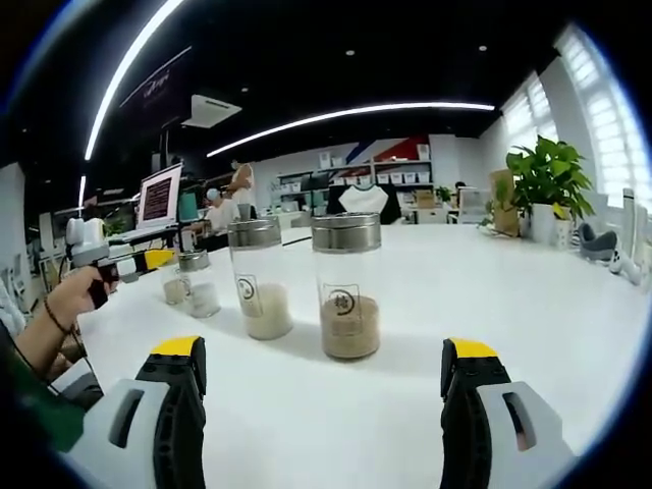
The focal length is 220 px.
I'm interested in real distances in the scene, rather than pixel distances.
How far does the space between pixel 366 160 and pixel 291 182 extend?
1943mm

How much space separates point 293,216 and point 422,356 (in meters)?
3.889

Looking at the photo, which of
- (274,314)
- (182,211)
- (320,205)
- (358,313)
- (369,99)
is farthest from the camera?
(320,205)

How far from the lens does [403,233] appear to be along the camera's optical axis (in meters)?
0.791

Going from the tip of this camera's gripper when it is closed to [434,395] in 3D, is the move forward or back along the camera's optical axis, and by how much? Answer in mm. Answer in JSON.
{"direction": "back", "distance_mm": 21}

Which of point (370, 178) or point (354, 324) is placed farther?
point (370, 178)

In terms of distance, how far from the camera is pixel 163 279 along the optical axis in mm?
272

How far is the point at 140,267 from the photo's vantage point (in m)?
0.220

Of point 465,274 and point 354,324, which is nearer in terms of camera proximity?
point 354,324

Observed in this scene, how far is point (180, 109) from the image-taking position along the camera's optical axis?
0.511m

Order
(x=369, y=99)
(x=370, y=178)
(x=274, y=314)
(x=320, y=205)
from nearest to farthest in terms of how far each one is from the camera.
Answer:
(x=274, y=314) < (x=369, y=99) < (x=320, y=205) < (x=370, y=178)

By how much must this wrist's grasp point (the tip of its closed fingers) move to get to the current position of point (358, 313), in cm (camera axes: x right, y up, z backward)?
(1.4, 0.5, -2.4)

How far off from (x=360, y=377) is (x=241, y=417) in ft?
0.306

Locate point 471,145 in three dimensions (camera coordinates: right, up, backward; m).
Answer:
(3.430, 2.317, -3.751)

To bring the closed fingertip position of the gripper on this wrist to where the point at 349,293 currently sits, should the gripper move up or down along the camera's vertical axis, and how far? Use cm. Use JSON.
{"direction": "up", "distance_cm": 2.0}

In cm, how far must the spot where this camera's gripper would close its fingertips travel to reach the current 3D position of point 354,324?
3.0

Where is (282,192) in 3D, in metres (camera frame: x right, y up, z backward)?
(-1.069, 1.363, -5.401)

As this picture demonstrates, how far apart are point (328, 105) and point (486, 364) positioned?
13.045ft

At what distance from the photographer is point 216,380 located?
0.447 ft

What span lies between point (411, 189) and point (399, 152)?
0.937 meters

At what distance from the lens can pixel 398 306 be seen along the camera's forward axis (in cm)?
25.0

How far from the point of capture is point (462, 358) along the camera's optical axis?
72mm

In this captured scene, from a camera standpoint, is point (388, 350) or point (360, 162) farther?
point (360, 162)

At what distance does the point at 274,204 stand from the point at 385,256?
210.55 inches

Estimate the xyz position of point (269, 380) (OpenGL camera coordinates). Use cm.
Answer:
(-4.3, -10.8, -14.3)

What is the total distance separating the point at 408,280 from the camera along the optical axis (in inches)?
12.87

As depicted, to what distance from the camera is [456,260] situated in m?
0.400
